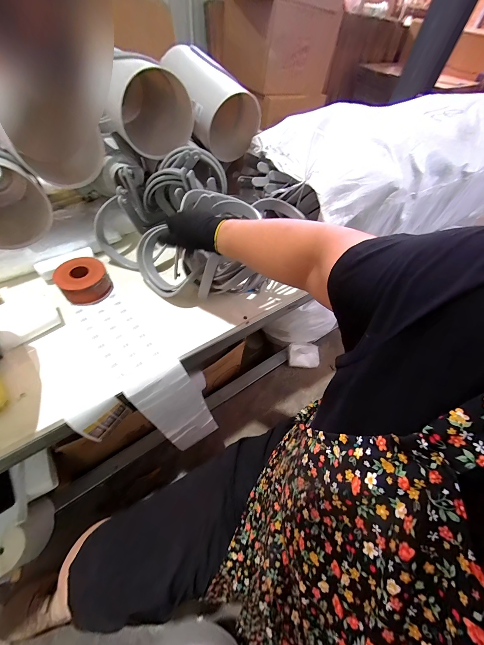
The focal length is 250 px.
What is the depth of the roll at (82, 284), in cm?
55.6
